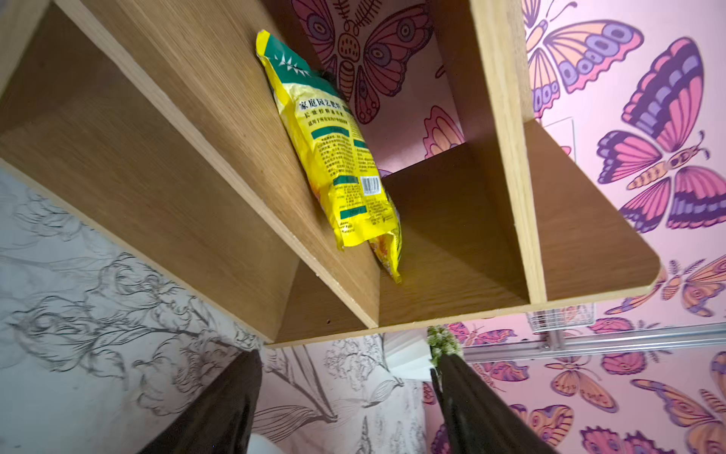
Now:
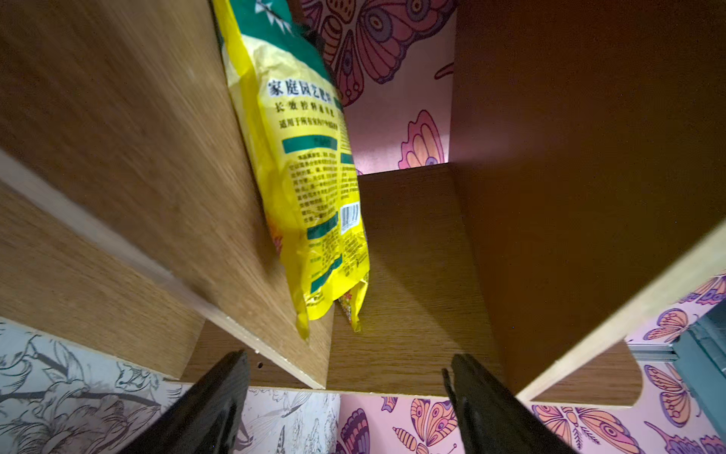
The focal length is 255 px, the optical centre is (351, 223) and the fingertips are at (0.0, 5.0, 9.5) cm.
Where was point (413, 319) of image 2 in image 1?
[443, 265]
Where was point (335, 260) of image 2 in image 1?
[359, 206]
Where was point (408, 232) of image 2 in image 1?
[434, 203]
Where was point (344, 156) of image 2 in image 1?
[357, 142]
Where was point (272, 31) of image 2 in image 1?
[297, 77]
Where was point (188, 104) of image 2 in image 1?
[261, 124]
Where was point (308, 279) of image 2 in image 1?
[337, 209]
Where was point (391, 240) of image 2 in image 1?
[420, 213]
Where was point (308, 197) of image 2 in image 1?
[330, 161]
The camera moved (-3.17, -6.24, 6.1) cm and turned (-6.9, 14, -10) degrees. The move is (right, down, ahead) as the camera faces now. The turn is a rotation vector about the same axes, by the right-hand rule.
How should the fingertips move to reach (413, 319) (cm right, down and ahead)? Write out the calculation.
Same point in image 1: (443, 265)
Lens distortion: small
Without the rotation = (443, 265) rotated by (6.9, -14, 10) degrees = (371, 242)
Shift in y = 242 - 319 = -77 px
Pixels from centre = 242 - 223 = 19 px
Depth = (focal length * move down - pixels from centre * move ahead) / shift = (255 * (-6.24) - 19 * 6.1) / (-77) = (-1591.2 - 115.9) / (-77) = -1707.1 / (-77) = 22.2 cm
Right of the camera ~ 5.4 cm
Down from the camera ~ 7.9 cm
From the fingertips = (right, down, depth) - fingertips = (5.4, 7.9, 22.2) - (0.0, 5.0, 9.5) = (5.4, 2.9, 12.7) cm
Is that point where the fingertips would close? no
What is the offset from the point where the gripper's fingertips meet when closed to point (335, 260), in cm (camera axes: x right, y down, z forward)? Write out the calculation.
Same point in image 1: (359, 206)
Lens distortion: small
Without the rotation = (359, 206) rotated by (6.9, -14, 10) degrees = (301, 170)
Shift in y = 170 - 260 = -90 px
Pixels from centre = 170 - 223 = -53 px
Depth = (focal length * move down - pixels from centre * move ahead) / shift = (255 * (-6.24) - (-53) * 6.1) / (-90) = (-1591.2 - (-323.3)) / (-90) = -1267.9 / (-90) = 14.1 cm
Right of the camera = (x - centre x) * depth / focal length = (335 - 351) * 14.1 / 255 = -0.9 cm
Down from the camera = (y - centre y) * depth / focal length = (260 - 223) * 14.1 / 255 = 2.0 cm
From the fingertips = (right, down, depth) - fingertips = (-0.9, 2.0, 14.1) - (0.0, 5.0, 9.5) = (-0.9, -3.0, 4.6) cm
Is that point where the fingertips would close? no
